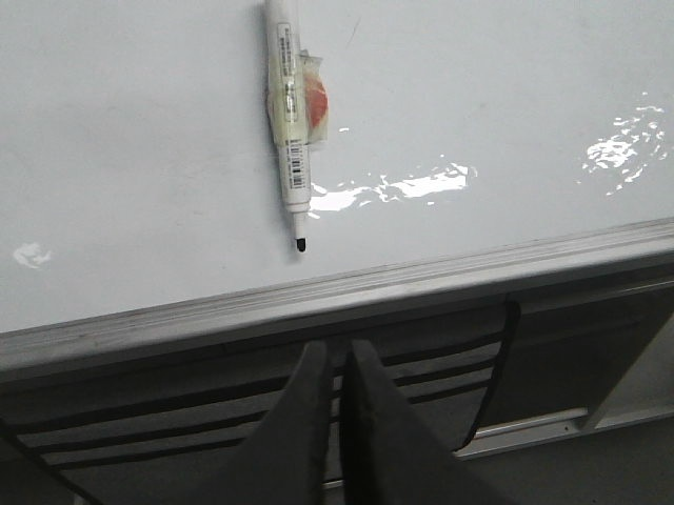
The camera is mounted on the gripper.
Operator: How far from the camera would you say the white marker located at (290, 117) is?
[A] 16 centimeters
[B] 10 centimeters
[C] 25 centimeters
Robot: C
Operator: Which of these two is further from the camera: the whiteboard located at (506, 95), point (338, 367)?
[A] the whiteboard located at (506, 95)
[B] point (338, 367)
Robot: A
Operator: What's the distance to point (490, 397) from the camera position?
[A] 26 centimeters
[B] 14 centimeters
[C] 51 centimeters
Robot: C
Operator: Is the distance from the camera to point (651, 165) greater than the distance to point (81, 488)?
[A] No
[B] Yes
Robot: A
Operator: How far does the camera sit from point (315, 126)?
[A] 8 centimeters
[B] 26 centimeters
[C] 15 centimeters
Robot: B
